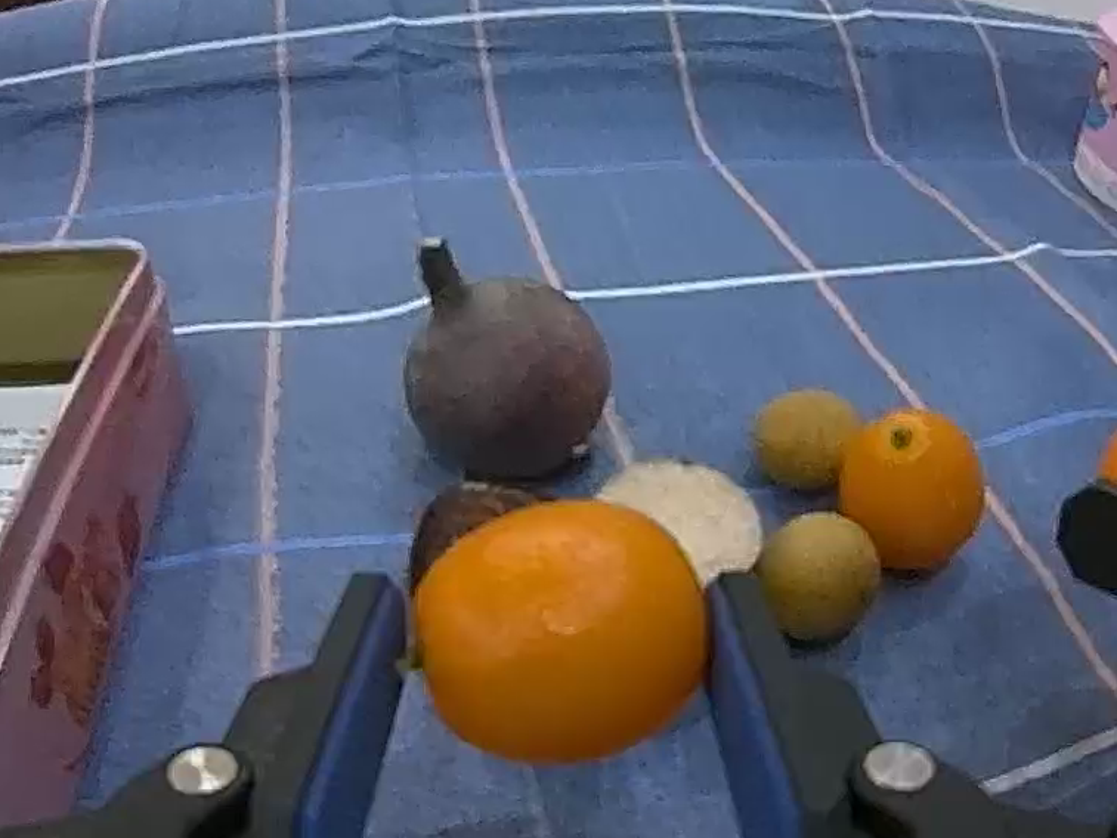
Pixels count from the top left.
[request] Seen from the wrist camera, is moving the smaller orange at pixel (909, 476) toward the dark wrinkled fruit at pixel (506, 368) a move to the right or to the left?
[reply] Left.
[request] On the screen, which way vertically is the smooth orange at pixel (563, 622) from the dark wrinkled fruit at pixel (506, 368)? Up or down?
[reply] Down.
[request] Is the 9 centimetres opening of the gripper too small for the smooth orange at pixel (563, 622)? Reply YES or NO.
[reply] NO.
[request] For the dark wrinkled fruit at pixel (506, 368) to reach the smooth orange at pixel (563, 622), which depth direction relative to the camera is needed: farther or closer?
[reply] Closer.
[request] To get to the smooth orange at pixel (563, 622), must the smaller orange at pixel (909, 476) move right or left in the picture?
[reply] Left.
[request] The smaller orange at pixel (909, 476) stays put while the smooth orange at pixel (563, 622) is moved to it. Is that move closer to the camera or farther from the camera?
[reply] Farther.
